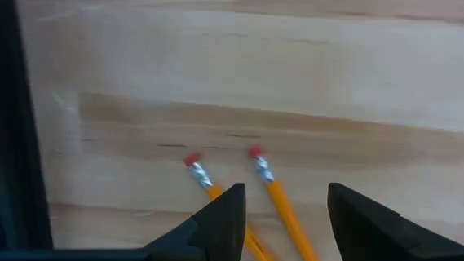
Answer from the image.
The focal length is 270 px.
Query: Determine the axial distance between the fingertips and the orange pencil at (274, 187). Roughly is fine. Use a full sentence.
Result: Moving straight along its axis, the tool tip reaches the level of the orange pencil at (274, 187) after 3 cm.
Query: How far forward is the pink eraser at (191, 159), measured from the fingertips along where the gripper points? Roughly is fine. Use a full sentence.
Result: Moving straight along its axis, the tool tip reaches the level of the pink eraser at (191, 159) after 5 cm.
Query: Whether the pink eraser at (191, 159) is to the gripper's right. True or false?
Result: false
